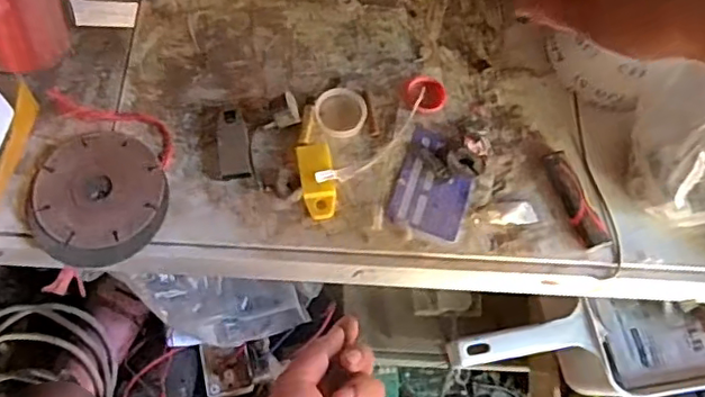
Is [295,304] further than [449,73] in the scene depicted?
Yes

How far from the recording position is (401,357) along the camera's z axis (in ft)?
2.818

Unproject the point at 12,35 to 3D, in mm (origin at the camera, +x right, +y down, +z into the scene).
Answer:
(-81, -39, 144)

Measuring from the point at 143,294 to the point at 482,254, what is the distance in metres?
0.350

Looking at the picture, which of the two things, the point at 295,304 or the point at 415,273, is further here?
the point at 295,304

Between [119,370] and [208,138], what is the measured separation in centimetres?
32.5

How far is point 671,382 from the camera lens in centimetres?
68.6

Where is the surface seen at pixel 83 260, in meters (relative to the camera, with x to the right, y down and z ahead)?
(-0.190, 0.044, 0.437)

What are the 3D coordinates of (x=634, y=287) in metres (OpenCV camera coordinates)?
(0.212, 0.066, 0.491)

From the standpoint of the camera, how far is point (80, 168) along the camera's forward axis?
18.29 inches

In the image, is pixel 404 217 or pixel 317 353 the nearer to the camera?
pixel 317 353

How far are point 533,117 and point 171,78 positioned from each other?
0.300 m

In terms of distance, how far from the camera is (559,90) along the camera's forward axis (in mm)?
531

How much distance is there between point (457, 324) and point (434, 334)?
33 millimetres

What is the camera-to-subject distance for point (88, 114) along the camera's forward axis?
1.574ft

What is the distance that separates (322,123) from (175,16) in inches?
6.55

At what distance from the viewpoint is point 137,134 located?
0.484m

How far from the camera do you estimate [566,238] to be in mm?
478

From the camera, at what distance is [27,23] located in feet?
0.468

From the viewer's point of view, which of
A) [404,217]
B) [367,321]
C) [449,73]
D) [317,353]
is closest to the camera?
[317,353]

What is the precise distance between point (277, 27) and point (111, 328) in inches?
15.00

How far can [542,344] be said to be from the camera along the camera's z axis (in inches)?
25.89

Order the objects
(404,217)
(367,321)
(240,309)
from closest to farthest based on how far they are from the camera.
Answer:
1. (404,217)
2. (240,309)
3. (367,321)
